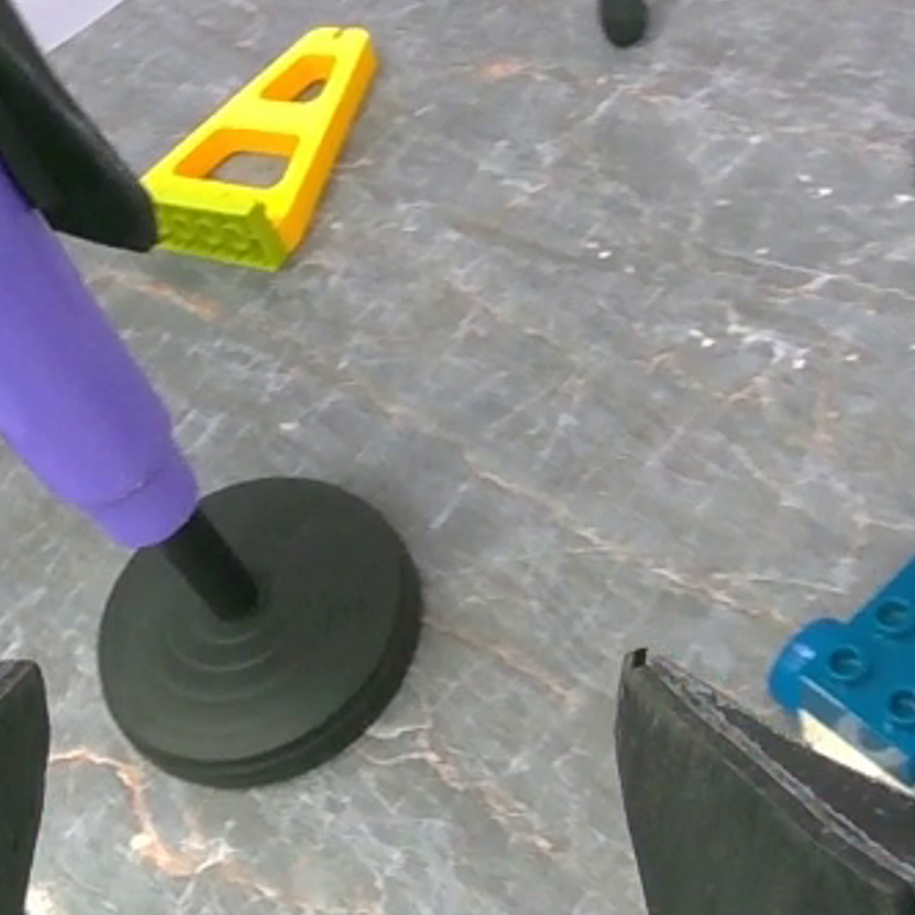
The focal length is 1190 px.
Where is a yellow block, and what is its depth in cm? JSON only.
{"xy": [240, 223], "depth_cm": 48.8}
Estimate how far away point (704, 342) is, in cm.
39.5
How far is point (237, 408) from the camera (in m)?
0.460
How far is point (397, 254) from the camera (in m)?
0.476
